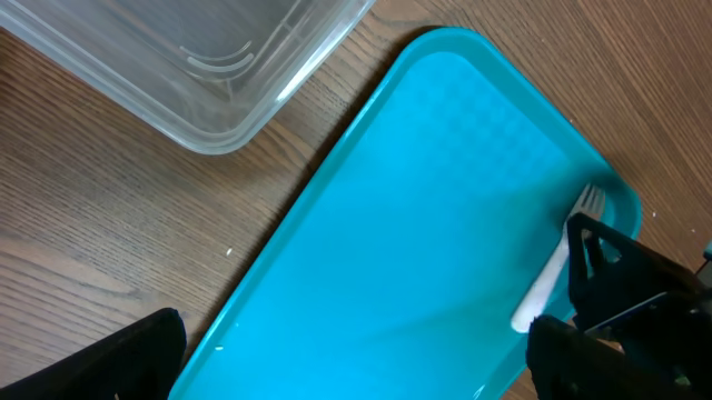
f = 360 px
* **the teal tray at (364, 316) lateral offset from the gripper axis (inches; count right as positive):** 0.3
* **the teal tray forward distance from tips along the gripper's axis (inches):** 6.8
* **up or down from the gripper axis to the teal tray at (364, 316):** down
